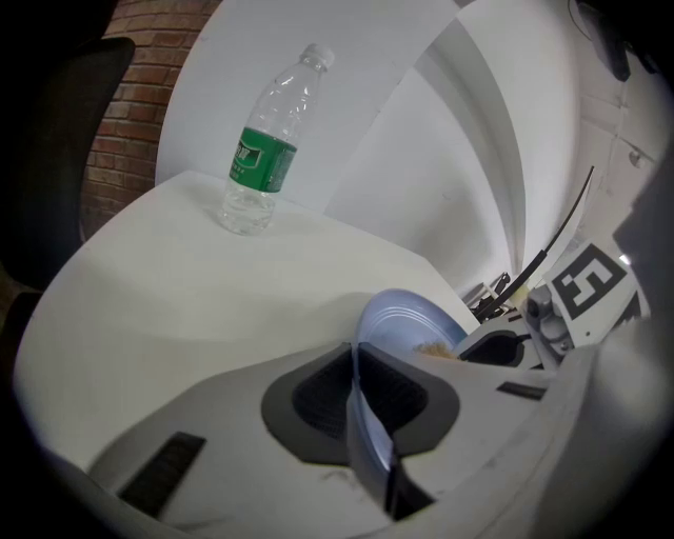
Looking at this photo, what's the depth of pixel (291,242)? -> Maybe 22.3 centimetres.
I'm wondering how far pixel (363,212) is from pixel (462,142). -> ~60.6 centimetres
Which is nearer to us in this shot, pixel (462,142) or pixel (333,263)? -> Pixel (333,263).
